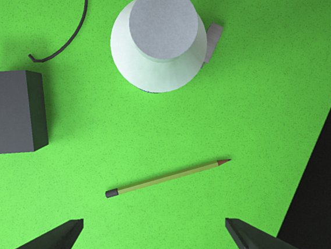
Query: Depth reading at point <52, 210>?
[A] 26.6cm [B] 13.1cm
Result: A
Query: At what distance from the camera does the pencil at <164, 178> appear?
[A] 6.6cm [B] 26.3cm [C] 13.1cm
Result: B
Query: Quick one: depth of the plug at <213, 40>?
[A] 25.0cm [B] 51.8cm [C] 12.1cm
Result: A
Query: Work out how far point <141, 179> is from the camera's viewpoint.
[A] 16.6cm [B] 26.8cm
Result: B
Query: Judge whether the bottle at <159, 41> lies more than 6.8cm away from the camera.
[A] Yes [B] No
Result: A
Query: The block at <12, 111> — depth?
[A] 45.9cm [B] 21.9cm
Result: B
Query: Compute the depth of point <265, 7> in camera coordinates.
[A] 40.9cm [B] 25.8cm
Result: B
